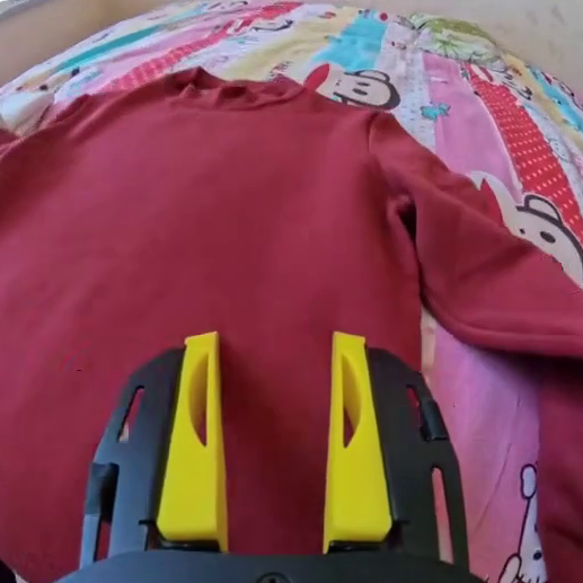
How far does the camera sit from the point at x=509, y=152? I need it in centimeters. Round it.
The point at x=509, y=152 sits about 33 centimeters away.
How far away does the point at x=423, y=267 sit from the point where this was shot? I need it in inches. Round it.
7 inches from the camera.
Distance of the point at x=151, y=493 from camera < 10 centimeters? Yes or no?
yes
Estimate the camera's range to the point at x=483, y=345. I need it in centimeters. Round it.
Close to 16 centimeters.
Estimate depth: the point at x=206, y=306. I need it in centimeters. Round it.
The depth is 16 centimeters.
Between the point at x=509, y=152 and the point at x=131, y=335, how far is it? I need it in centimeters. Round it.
I'd say 44 centimeters.
